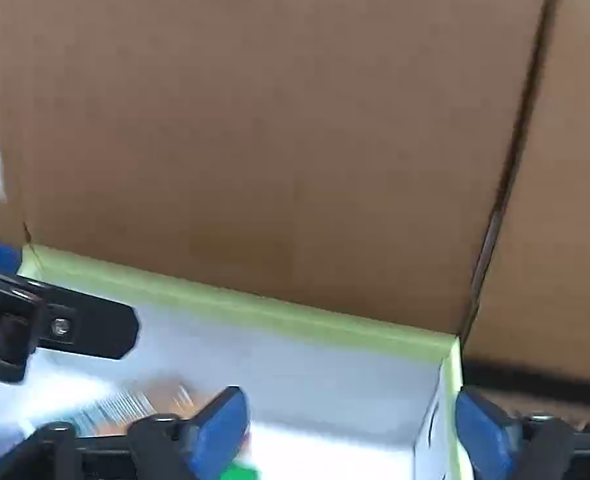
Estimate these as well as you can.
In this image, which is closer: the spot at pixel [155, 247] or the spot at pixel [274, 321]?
spot at pixel [274, 321]

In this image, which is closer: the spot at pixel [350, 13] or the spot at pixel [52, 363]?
spot at pixel [350, 13]

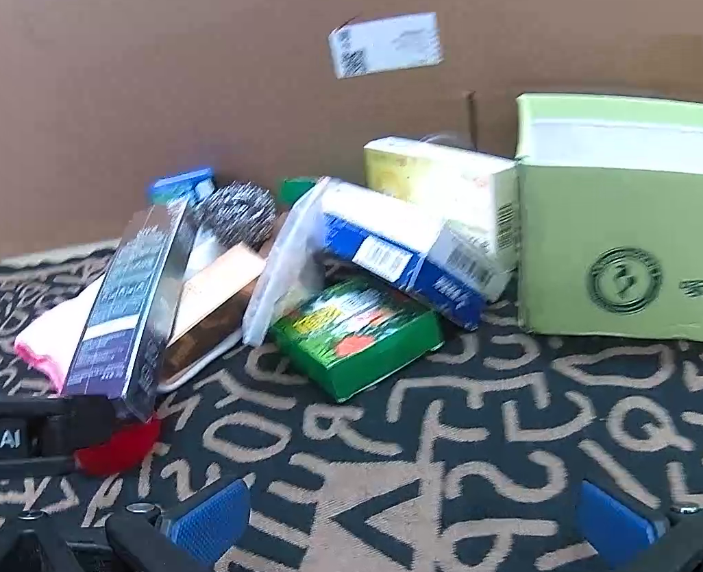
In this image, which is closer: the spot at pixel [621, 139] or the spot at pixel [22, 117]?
spot at pixel [621, 139]

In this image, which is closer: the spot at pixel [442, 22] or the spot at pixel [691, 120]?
spot at pixel [691, 120]

